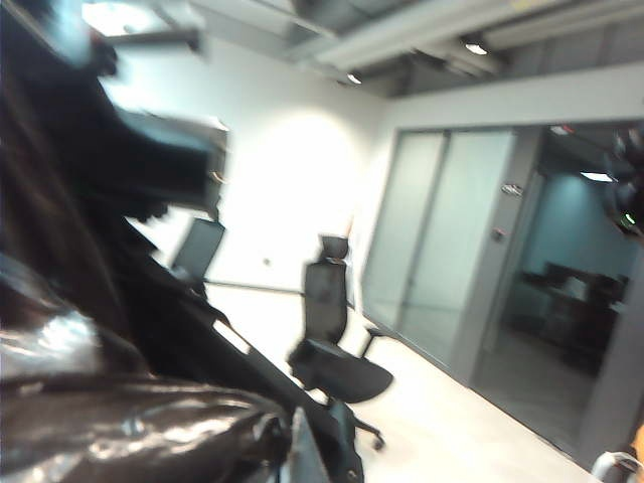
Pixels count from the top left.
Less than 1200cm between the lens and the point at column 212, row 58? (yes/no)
yes
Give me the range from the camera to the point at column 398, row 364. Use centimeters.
Depth: 407.5cm.
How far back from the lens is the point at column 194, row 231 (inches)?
Looks like 130.1in.
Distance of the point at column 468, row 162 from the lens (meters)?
4.204m from the camera.
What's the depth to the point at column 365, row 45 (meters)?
3.957m.
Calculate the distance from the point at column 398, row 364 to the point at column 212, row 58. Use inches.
That's roughly 141.1in.
